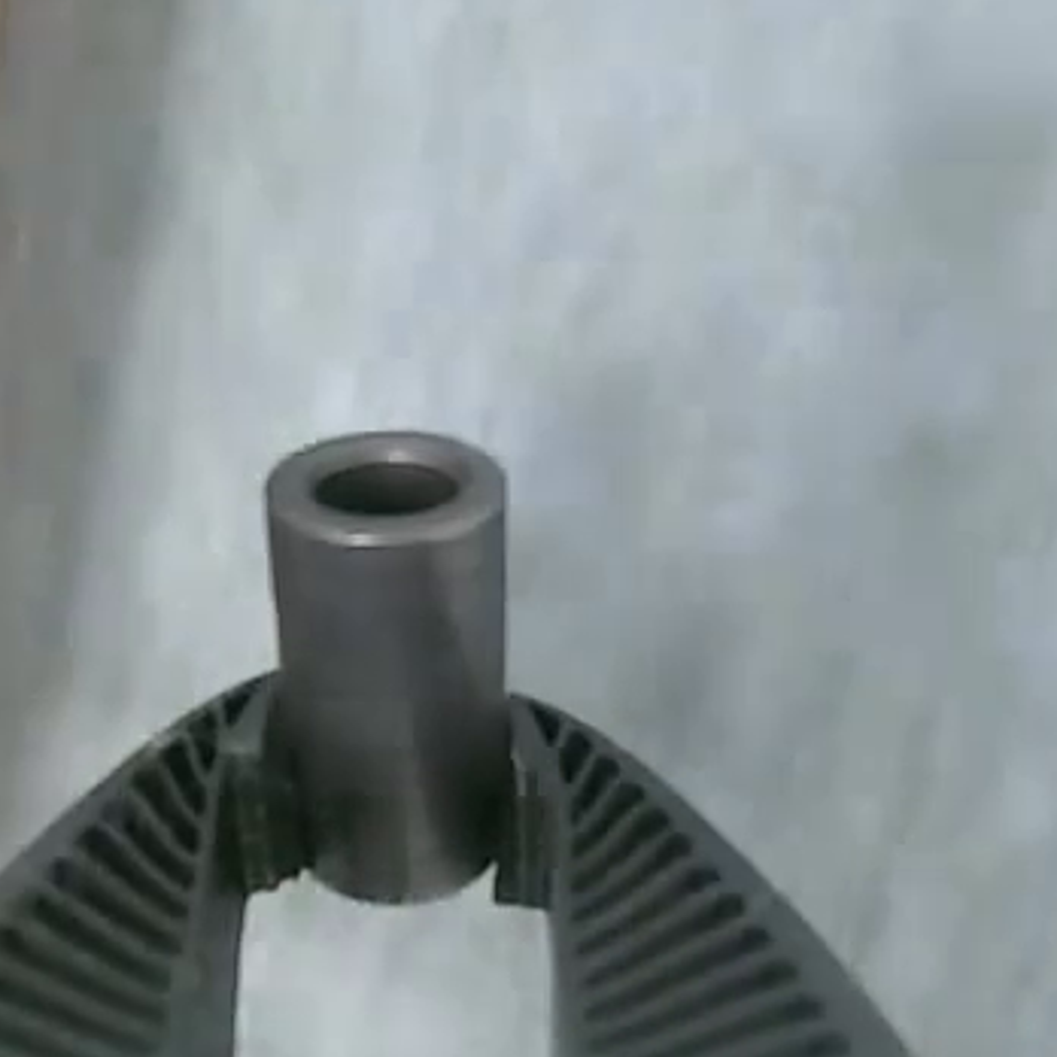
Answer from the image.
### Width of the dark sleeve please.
Approximately 0.7 in

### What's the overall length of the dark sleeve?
Approximately 1.5 in

